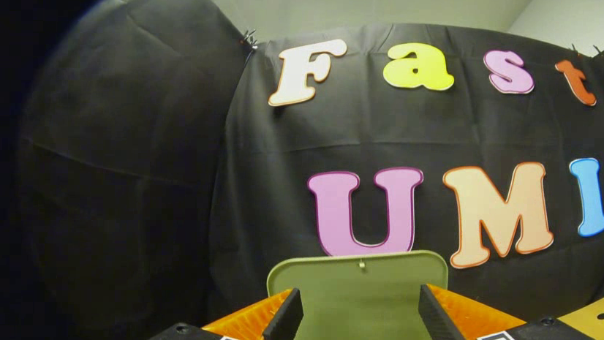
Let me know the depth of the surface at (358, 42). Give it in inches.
Roughly 28.8 inches.
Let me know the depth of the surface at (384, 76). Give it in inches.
Roughly 26.1 inches.
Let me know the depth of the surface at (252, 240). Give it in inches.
Roughly 28.6 inches.
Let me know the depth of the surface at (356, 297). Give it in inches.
Roughly 7.8 inches.
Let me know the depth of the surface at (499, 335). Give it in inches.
Roughly 1.6 inches.
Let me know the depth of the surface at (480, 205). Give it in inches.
Roughly 18.4 inches.
